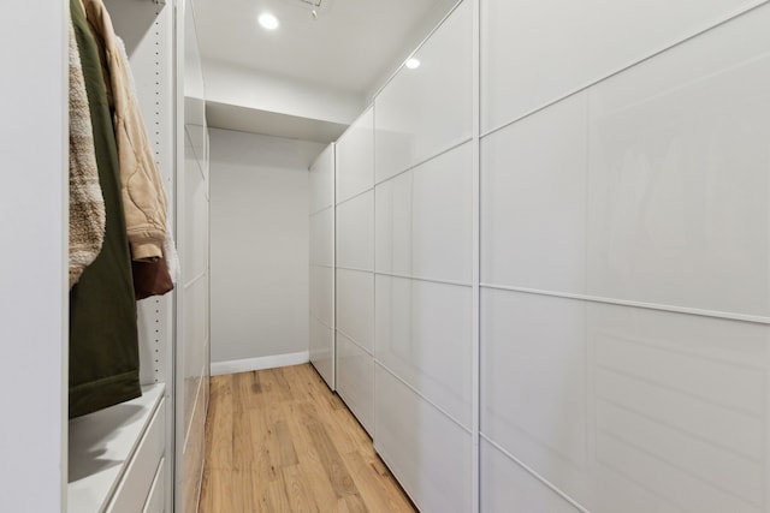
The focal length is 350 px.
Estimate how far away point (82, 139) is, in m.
0.473
